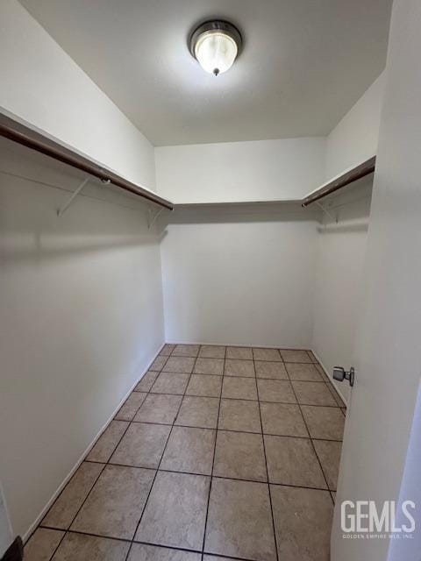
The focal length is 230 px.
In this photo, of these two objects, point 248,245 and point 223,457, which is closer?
point 223,457

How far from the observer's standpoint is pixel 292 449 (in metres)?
1.49

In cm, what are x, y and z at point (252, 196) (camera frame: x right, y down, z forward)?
(46, -93, 251)

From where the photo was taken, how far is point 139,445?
5.04 feet

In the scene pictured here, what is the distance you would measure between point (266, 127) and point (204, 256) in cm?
142

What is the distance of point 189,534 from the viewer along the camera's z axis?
3.51ft

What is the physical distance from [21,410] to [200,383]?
4.68 ft

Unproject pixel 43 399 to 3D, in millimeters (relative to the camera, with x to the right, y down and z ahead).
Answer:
(-843, 600, 1146)

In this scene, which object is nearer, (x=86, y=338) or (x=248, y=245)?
(x=86, y=338)

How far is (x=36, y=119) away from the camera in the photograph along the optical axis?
1.11 m

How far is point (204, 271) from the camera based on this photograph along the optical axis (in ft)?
9.04

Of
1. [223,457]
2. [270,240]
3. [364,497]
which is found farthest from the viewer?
[270,240]

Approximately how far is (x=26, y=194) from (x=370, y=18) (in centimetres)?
184

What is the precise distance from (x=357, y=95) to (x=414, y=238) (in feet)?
6.13

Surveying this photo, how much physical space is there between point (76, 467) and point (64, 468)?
0.11 m

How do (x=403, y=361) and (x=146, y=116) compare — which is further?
(x=146, y=116)

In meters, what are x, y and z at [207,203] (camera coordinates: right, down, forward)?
(-0.03, -0.76, 2.25)

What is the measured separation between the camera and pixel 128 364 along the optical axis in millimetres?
2025

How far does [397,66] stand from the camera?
56 cm

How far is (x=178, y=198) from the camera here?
262 cm

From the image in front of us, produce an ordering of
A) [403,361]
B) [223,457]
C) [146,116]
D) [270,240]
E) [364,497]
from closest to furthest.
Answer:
[403,361], [364,497], [223,457], [146,116], [270,240]

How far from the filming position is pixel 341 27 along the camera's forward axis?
1.14 metres

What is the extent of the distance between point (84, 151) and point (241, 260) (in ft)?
5.88
